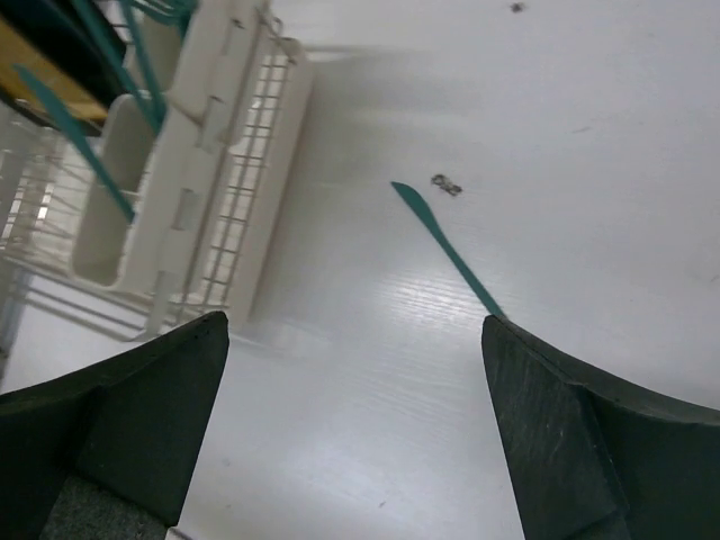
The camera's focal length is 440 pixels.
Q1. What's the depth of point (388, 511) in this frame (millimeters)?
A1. That's 361 mm.

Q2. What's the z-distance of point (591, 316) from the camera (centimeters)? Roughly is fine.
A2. 32 cm from the camera.

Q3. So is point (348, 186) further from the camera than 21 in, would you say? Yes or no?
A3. no

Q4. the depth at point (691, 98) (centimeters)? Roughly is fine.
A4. Roughly 32 cm from the viewpoint.

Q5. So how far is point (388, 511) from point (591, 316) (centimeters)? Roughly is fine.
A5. Close to 22 cm.

